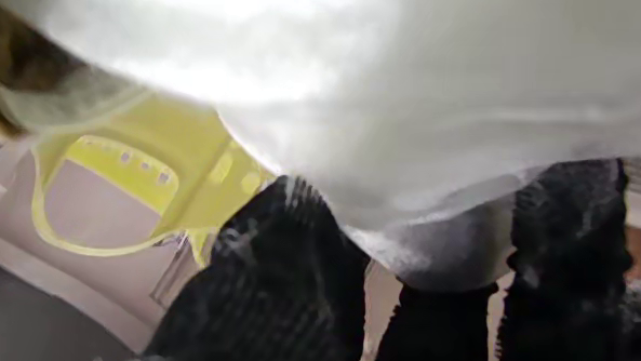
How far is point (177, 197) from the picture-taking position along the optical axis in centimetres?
30.9

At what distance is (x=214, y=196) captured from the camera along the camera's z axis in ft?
1.034

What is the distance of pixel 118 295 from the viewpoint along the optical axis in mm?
726

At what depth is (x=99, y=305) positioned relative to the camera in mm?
734

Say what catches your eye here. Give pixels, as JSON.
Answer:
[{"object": "yellow perforated laundry basket", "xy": [138, 170]}]

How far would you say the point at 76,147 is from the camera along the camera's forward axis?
1.071ft
